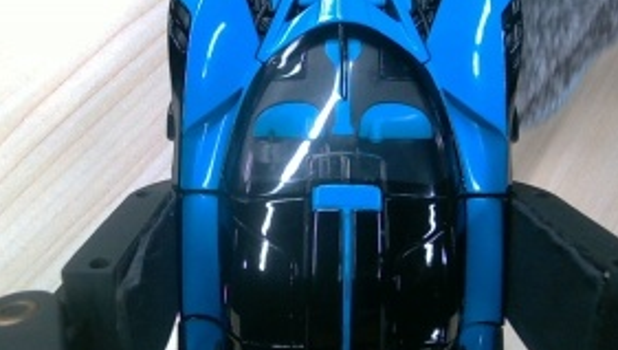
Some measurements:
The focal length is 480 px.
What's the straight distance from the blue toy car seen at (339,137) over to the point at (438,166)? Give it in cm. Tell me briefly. The blue toy car seen at (339,137) and the point at (438,166) are 1.7 centimeters apart.
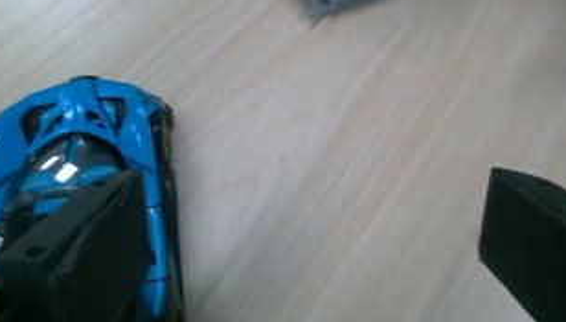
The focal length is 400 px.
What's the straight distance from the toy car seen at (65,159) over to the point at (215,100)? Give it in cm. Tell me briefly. The toy car seen at (65,159) and the point at (215,100) are 6.8 centimeters apart.
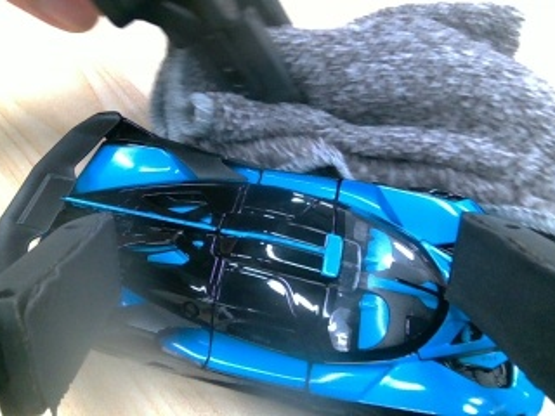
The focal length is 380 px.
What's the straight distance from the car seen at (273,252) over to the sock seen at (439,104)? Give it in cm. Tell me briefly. The car seen at (273,252) and the sock seen at (439,104) are 6.9 centimeters apart.
